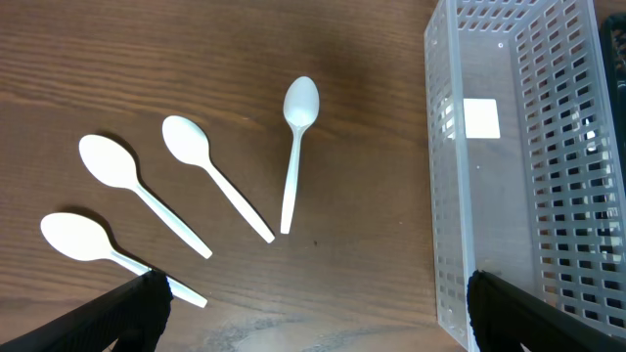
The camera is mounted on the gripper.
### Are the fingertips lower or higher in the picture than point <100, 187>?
lower

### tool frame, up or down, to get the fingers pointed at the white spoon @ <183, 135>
down

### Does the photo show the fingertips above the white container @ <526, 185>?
no

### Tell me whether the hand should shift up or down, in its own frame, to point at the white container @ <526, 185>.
down

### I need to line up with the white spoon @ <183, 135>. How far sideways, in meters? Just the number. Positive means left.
0.135

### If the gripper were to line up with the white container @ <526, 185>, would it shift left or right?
right

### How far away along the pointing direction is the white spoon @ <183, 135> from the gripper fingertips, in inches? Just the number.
9.4

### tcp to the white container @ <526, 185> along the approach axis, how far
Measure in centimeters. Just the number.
22.5

